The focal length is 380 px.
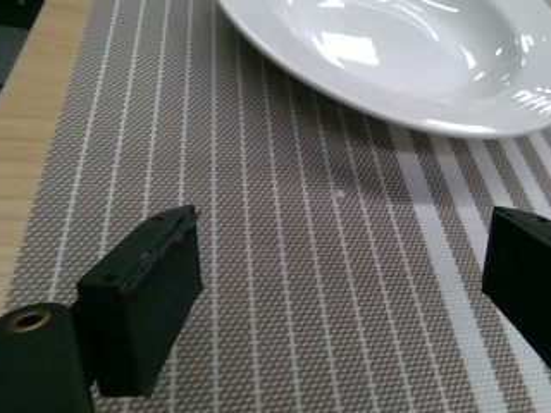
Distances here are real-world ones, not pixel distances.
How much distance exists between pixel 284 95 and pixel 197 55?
0.165ft

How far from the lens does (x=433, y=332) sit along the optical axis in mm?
136

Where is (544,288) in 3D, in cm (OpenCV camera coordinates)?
(5.4, 1.6, 7.0)

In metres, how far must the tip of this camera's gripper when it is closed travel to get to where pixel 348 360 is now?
0.049

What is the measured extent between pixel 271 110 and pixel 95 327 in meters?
0.141

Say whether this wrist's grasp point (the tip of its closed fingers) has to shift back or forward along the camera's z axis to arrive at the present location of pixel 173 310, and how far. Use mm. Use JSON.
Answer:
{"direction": "back", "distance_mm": 33}

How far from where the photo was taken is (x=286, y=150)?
0.173 meters

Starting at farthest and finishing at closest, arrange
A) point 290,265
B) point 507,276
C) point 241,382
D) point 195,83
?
point 195,83
point 290,265
point 241,382
point 507,276

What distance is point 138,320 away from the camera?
6.7 centimetres

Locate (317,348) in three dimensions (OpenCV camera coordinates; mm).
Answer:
(15, 49, 128)

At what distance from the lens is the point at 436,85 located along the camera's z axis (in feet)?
0.698

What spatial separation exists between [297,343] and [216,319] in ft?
0.095

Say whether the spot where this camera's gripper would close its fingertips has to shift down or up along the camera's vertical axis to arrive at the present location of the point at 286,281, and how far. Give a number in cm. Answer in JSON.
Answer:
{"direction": "down", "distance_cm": 2.0}

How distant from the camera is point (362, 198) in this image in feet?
0.541

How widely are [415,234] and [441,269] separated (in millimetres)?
18

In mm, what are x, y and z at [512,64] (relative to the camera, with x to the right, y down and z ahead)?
(134, -81, 199)

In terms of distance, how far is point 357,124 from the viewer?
18.9 centimetres

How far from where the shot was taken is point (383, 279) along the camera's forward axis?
0.477 feet

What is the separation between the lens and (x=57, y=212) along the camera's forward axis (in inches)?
5.60

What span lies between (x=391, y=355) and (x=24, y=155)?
0.519ft

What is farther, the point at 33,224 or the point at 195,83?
the point at 195,83

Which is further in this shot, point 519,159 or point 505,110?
point 519,159

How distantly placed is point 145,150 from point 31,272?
0.201 feet

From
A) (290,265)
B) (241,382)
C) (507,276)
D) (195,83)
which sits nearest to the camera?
(507,276)

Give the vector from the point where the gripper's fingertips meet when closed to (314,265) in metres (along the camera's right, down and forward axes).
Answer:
(-0.005, 0.016, 0.033)

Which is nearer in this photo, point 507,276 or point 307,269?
point 507,276

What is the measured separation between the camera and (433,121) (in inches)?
5.63
